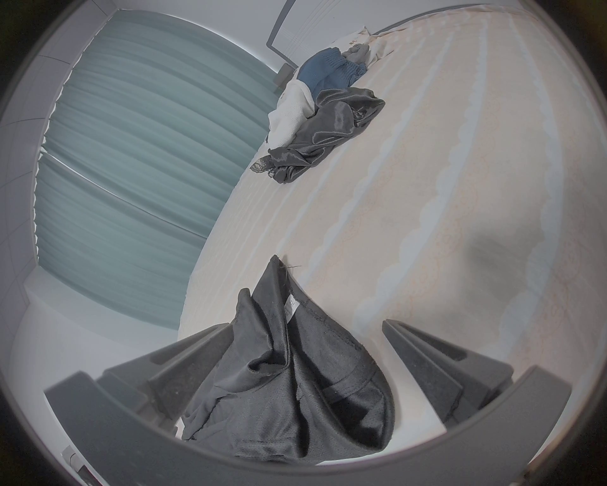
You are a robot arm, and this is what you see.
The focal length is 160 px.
### Looking at this photo, is the spot at 169,199 farther from the camera than the spot at 164,258? Reply YES or NO.
NO

### Please report the distance between the lens and the spot at 222,320. Spell it out.
thirty centimetres

### Estimate how far from the lens the spot at 350,392 is. Spell it out.
eight centimetres

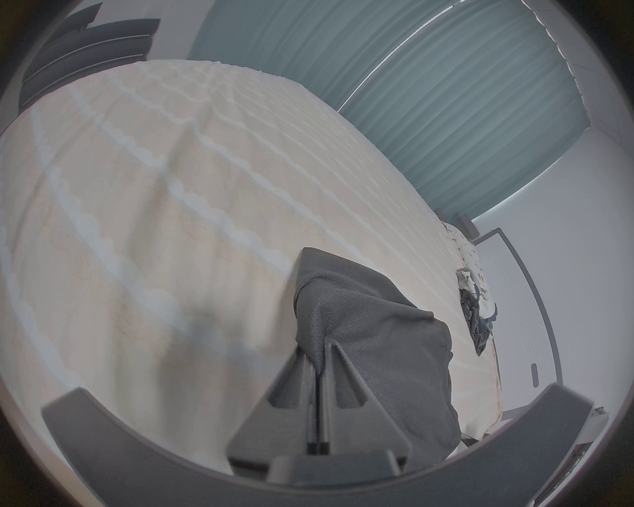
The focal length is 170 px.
### Looking at this photo, is the spot at 389,156 farther from the camera than the spot at 188,199? Reply YES or NO.
YES

### Please report the distance between the lens and the spot at 203,172. Spell it out.
thirteen centimetres

### Estimate how far from the lens the spot at 380,247 is. Spell it out.
twenty-seven centimetres

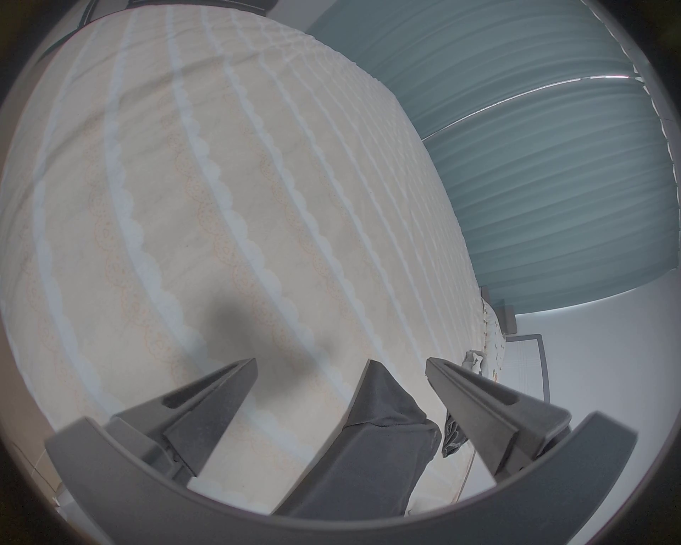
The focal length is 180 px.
### Looking at this photo, is the spot at 386,265 farther from the camera than the spot at 266,341? Reply YES or NO.
YES

### Please report the distance between the lens and the spot at 267,345. Spell it out.
fourteen centimetres

### Estimate how far from the lens the spot at 370,159 is. Spell it out.
thirty-three centimetres

